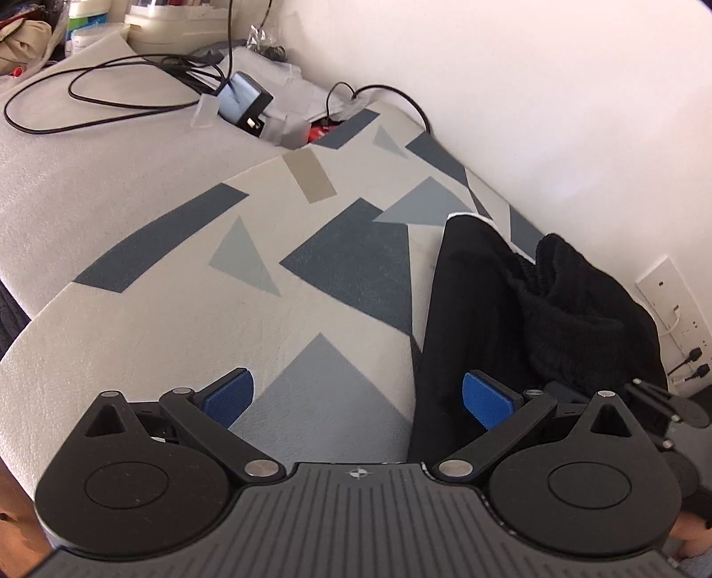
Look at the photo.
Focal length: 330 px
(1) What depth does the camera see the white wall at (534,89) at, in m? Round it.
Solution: 0.36
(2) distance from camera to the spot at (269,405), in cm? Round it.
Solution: 17
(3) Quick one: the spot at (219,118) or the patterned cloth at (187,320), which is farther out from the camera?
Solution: spot at (219,118)
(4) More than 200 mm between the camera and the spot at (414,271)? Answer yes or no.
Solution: yes
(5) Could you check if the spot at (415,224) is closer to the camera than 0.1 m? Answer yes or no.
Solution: no
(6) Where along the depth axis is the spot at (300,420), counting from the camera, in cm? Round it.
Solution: 18
